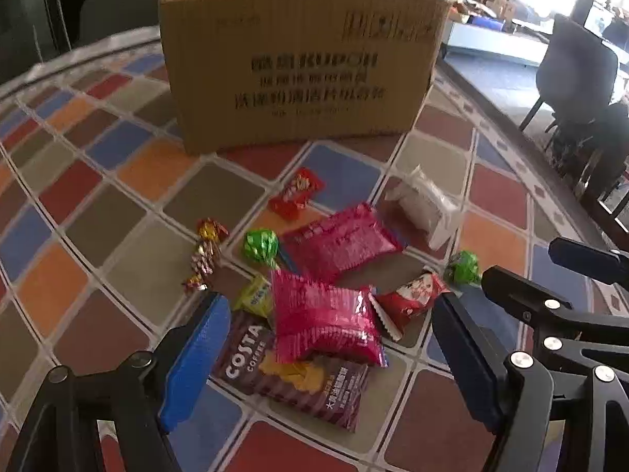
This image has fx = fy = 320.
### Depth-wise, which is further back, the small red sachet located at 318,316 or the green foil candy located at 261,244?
green foil candy

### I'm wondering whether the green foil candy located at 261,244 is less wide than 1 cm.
nope

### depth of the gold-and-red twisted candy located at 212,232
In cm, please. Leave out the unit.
21.7

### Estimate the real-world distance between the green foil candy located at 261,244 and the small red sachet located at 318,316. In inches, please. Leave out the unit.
2.6

